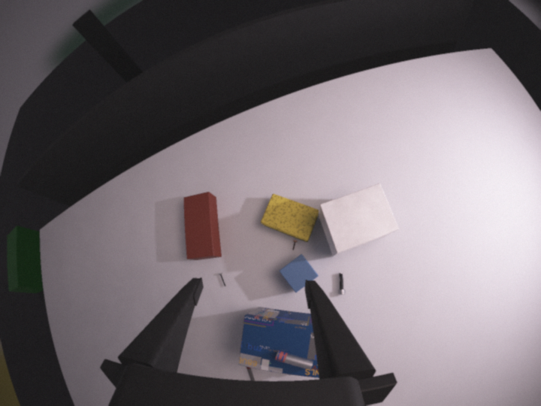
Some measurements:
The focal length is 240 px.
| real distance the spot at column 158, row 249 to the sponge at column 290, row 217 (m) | 0.29 |
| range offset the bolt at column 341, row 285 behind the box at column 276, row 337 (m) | 0.08 |
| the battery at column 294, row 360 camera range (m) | 0.27 |
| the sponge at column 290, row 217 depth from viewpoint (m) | 0.40 |
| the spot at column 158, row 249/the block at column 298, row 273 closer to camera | block at column 298, row 273 |
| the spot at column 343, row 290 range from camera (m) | 0.37 |
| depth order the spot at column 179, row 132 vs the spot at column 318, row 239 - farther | spot at column 179, row 132 |
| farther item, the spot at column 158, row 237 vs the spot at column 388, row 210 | spot at column 158, row 237 |
